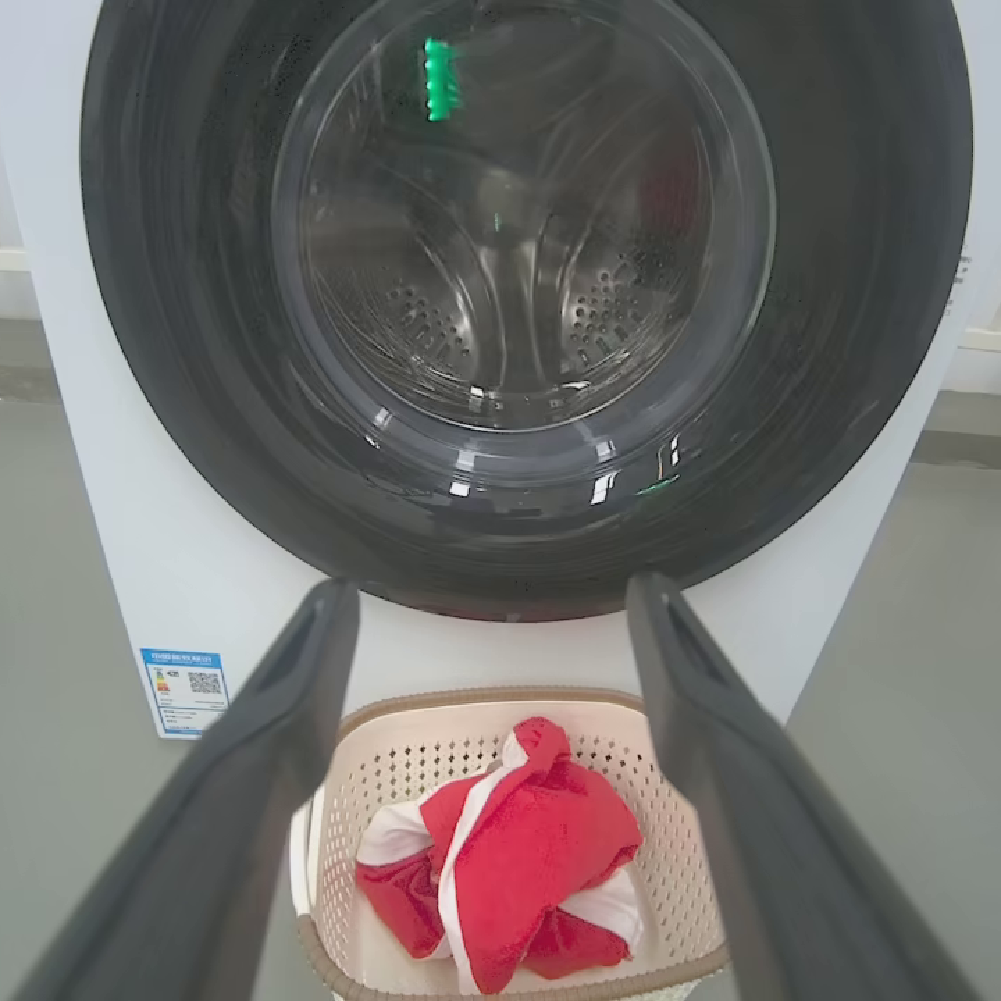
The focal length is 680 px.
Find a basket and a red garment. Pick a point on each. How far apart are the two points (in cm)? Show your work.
Basket: pixel (419, 741), depth ≈ 55.1 cm
Red garment: pixel (494, 880), depth ≈ 42.6 cm
Gap in the image plane ≈ 7.3 cm
Depth gap = 55.1 − 42.6 = 12.5 cm
Straight-line distance = √(gap in the image plane² + depth gap²) = √(7.3² + 12.5²) = 14.5 cm
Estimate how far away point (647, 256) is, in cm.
43.1
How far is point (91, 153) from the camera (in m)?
0.354
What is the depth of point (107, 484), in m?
0.496
